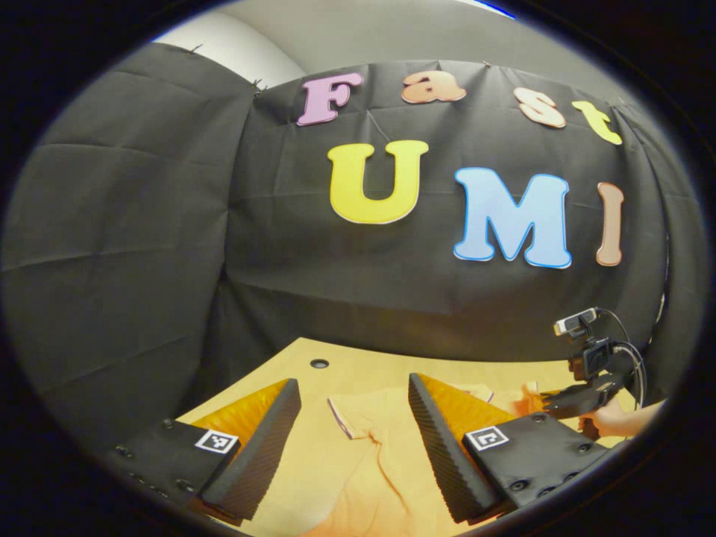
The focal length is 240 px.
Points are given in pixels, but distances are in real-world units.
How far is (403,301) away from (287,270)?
1.510 feet

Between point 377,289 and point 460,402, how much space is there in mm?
683

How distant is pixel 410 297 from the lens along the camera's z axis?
0.748m

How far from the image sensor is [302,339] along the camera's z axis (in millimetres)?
845

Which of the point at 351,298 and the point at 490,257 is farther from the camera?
the point at 351,298

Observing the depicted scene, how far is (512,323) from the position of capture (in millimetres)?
653

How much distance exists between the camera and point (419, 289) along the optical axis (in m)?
0.741

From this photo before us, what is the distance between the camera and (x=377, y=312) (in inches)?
30.61

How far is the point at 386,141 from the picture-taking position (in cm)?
79.7

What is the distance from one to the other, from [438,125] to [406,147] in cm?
18.8

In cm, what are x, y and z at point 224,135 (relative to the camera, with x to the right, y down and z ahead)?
(-69.4, -80.0, 91.9)

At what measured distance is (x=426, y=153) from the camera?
74.9 centimetres

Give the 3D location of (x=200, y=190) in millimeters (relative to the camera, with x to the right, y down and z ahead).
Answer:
(-709, -406, 853)

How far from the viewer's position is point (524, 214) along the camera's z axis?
2.046ft

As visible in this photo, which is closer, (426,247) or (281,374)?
(281,374)

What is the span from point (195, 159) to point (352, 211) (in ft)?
2.598

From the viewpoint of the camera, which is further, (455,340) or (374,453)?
(455,340)

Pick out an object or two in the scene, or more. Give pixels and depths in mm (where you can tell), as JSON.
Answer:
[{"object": "wooden table", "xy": [294, 365], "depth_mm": 652}, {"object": "orange polo shirt", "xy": [377, 463]}]
